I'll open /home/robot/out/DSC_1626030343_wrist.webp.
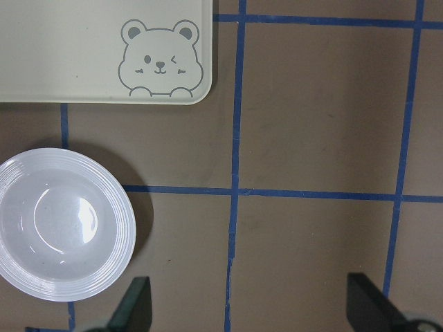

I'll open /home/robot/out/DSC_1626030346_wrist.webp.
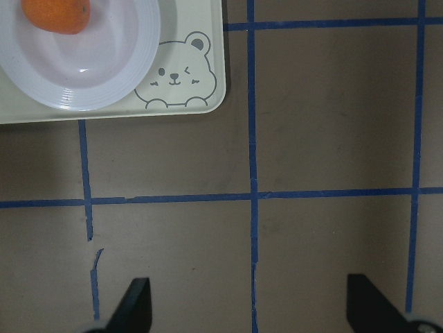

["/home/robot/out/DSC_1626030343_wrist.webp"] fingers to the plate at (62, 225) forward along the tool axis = 31 centimetres
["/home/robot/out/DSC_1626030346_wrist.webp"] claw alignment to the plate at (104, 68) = left by 18 centimetres, up by 17 centimetres
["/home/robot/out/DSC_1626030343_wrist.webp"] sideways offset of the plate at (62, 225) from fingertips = left by 25 centimetres
